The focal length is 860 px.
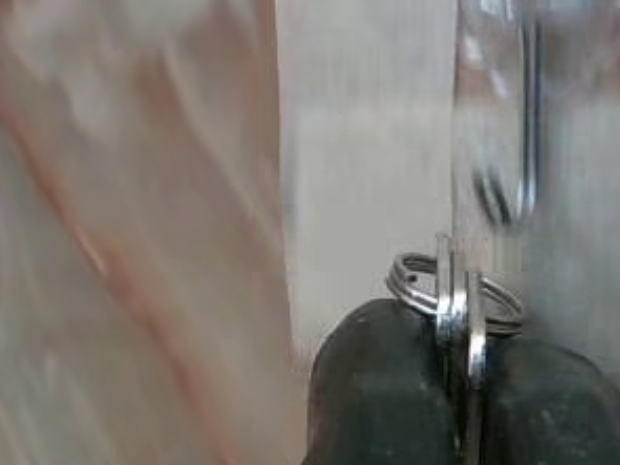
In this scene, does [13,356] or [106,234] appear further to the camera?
[13,356]

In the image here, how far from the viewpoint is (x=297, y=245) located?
139 millimetres

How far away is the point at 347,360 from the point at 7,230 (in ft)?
0.49

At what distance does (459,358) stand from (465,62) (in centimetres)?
3.7

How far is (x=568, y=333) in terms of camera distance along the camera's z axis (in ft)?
0.34

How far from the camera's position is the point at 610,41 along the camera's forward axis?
0.303 feet

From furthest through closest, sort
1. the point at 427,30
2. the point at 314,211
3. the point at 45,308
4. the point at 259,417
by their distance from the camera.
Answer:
the point at 45,308 → the point at 259,417 → the point at 314,211 → the point at 427,30

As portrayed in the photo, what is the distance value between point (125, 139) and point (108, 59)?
1.5 cm

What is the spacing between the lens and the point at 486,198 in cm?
10.8

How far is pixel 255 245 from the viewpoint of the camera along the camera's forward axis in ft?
0.48

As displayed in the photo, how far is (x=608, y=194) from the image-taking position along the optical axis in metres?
0.10

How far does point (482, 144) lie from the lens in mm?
107

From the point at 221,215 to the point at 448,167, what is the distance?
0.175 feet

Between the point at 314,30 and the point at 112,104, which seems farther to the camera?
the point at 112,104

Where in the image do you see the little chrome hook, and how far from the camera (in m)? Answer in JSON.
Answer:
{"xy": [532, 116], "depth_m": 0.101}

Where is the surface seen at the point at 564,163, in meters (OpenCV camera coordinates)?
(0.030, -0.008, 0.099)

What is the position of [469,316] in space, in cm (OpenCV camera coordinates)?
(2.0, 1.0, 10.5)

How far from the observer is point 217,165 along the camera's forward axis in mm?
150
